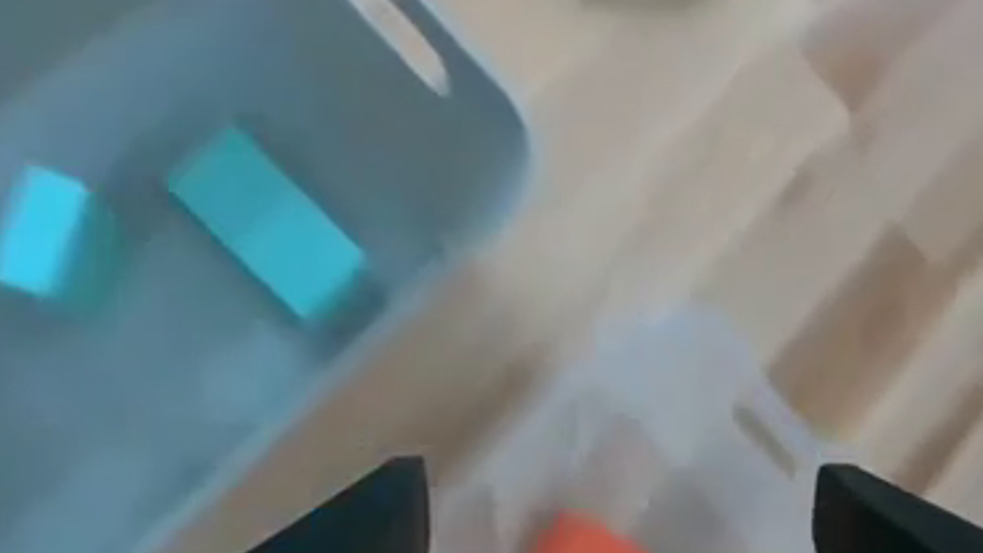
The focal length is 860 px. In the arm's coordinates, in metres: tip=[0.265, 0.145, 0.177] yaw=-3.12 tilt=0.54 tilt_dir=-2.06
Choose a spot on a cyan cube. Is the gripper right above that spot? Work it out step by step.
Cyan cube: at (51, 262)
Spot straight below the gripper: (443, 479)
Offset right in the image ≈ -0.106 m
Offset up in the image ≈ 0.055 m
Image right, in the arm's axes = (cos(yaw), sin(yaw)) = (cos(-3.12), sin(-3.12)) = (-1.000, -0.022)
Image up, in the arm's axes = (-sin(yaw), cos(yaw)) = (0.022, -1.000)
Move = offset right × image right + offset up × image up = -0.106 × (-1.000, -0.022) + 0.055 × (0.022, -1.000) = (0.107, -0.053) m
Target = tip + move = (0.265, 0.145) + (0.107, -0.053) = (0.372, 0.092) m
Distance to move = √(0.107² + (-0.053)²) = 0.119 m
Lined up (within 0.02 m)? 0.119 ≥ 0.02, so no
